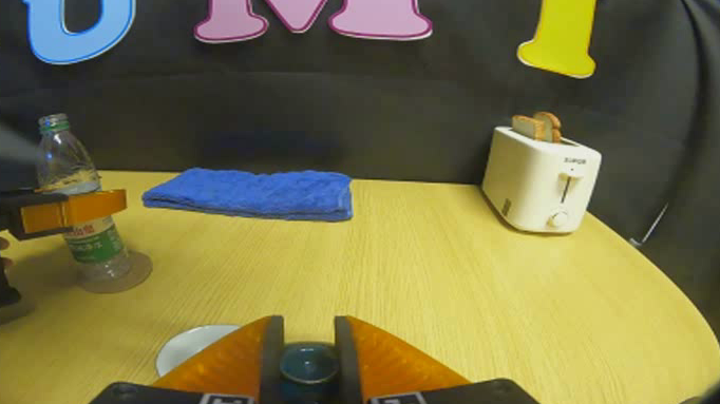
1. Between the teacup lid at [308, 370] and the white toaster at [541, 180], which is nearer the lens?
The teacup lid is nearer.
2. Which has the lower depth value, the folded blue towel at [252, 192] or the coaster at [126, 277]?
The coaster is nearer the lens.
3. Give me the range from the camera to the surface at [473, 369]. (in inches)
It's roughly 9.6 inches from the lens.
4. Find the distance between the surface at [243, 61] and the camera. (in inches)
I'd say 20.3 inches.
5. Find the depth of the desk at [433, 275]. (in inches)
Looks like 14.9 inches.
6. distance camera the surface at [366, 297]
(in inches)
Its depth is about 13.1 inches.
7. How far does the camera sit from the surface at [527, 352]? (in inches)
I'd say 10.3 inches.
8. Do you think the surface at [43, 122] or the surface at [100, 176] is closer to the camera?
That would be the surface at [43, 122].
